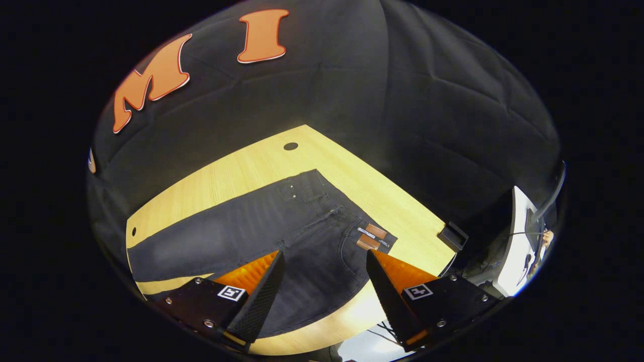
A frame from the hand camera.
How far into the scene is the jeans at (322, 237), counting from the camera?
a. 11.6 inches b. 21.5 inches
a

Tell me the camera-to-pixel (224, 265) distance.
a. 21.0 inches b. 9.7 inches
b

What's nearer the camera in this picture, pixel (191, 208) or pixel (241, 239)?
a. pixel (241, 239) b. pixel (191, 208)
a

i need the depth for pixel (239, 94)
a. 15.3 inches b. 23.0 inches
a

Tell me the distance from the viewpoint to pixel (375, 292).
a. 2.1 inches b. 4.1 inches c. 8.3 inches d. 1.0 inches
c

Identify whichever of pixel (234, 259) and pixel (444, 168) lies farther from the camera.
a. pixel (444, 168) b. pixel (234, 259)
a

